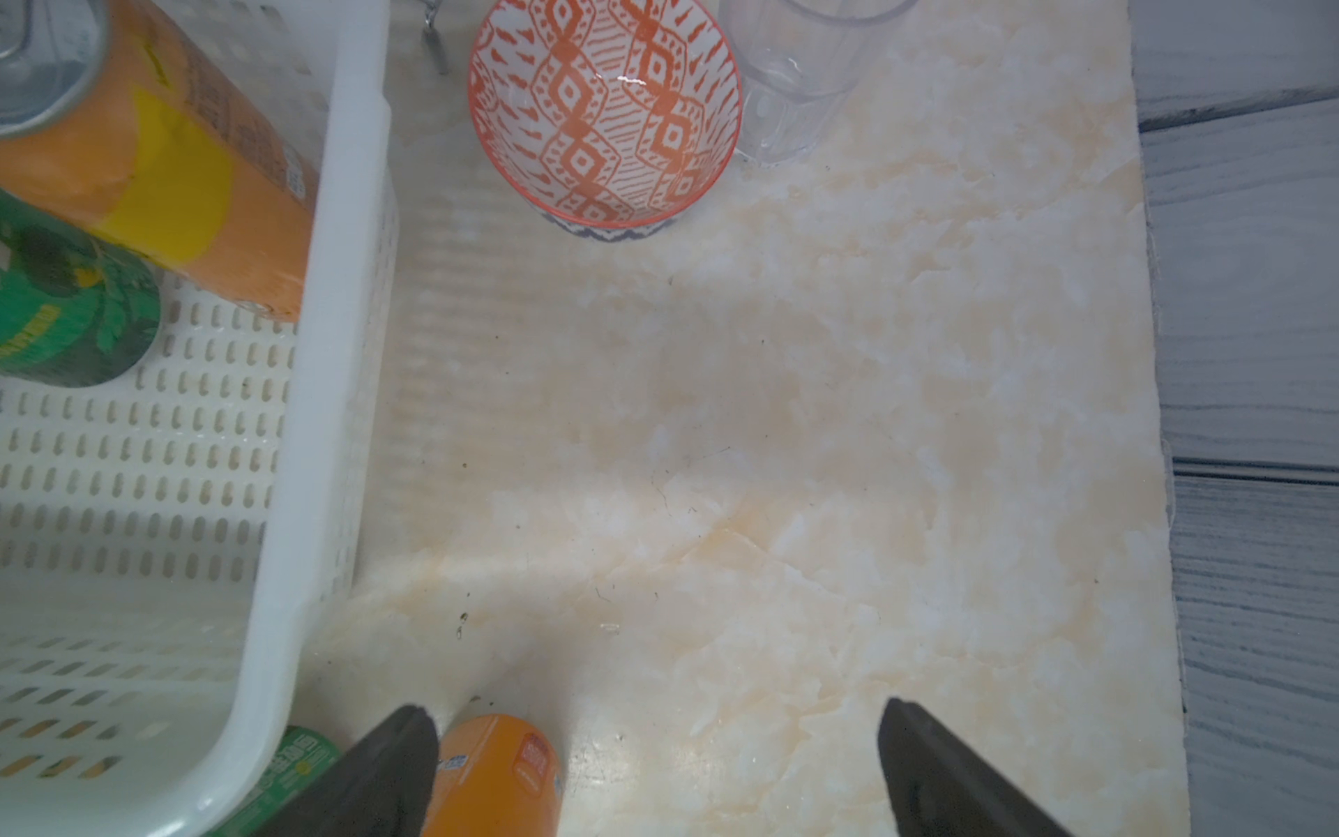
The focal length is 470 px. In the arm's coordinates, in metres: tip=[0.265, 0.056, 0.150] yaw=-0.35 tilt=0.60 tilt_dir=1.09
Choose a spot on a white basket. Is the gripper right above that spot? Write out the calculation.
White basket: pixel (183, 478)
Going straight down, the gripper lands at: (638, 587)
Gap right in the image ≈ -0.209 m
Gap up in the image ≈ 0.048 m
Image right, in the arm's axes = (cos(yaw), sin(yaw)) = (cos(-0.35), sin(-0.35)) = (0.939, -0.343)
Image up, in the arm's axes = (-sin(yaw), cos(yaw)) = (0.343, 0.939)
Move = gap right × image right + gap up × image up = -0.209 × (0.939, -0.343) + 0.048 × (0.343, 0.939) = (-0.180, 0.117) m
Goal = tip + move = (0.265, 0.056) + (-0.180, 0.117) = (0.085, 0.173) m
Length of the move = √((-0.180)² + 0.117²) = 0.215 m
Lined up (within 0.02 m)? 0.215 ≥ 0.02, so no
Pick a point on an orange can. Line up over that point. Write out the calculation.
Orange can: pixel (137, 146)
Going straight down, the gripper lands at: (638, 587)
Gap right in the image ≈ -0.140 m
Gap up in the image ≈ 0.127 m
Image right, in the arm's axes = (cos(yaw), sin(yaw)) = (cos(-0.35), sin(-0.35)) = (0.939, -0.343)
Image up, in the arm's axes = (-sin(yaw), cos(yaw)) = (0.343, 0.939)
Move = gap right × image right + gap up × image up = -0.140 × (0.939, -0.343) + 0.127 × (0.343, 0.939) = (-0.088, 0.167) m
Goal = tip + move = (0.265, 0.056) + (-0.088, 0.167) = (0.177, 0.223) m
Length of the move = √((-0.088)² + 0.167²) = 0.189 m
Lined up before moving (within 0.02 m)? 0.189 ≥ 0.02, so no
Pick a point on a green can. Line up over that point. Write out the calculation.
Green can: pixel (304, 754)
Going straight down, the gripper lands at: (638, 587)
Gap right in the image ≈ -0.139 m
Gap up in the image ≈ -0.058 m
Image right, in the arm's axes = (cos(yaw), sin(yaw)) = (cos(-0.35), sin(-0.35)) = (0.939, -0.343)
Image up, in the arm's axes = (-sin(yaw), cos(yaw)) = (0.343, 0.939)
Move = gap right × image right + gap up × image up = -0.139 × (0.939, -0.343) + (-0.058) × (0.343, 0.939) = (-0.150, -0.007) m
Goal = tip + move = (0.265, 0.056) + (-0.150, -0.007) = (0.115, 0.049) m
Length of the move = √((-0.150)² + (-0.007)²) = 0.150 m
Lined up before moving (within 0.02 m)? 0.150 ≥ 0.02, so no
